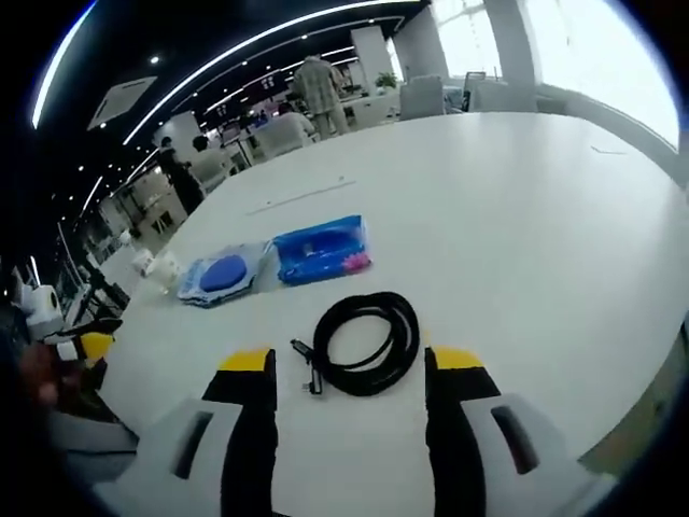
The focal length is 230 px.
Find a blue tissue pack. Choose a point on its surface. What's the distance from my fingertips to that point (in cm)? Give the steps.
Where the fingertips would meet: at (367, 348), depth ≈ 12.8 cm
Blue tissue pack: at (328, 250), depth ≈ 30.7 cm
Forward = object depth − fingertip depth = 30.7 − 12.8 = 17.9 cm
Right of the fingertips ≈ -3.8 cm
Down from the fingertips ≈ -6.2 cm
Total distance = √(forward² + right² + down²) = √(17.9² + (-3.8)² + (-6.2)²) = 19.3 cm
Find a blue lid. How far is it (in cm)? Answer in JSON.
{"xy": [226, 274], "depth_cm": 35.0}
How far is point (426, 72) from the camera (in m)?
3.324
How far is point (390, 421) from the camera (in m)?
0.146
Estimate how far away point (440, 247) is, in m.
0.274
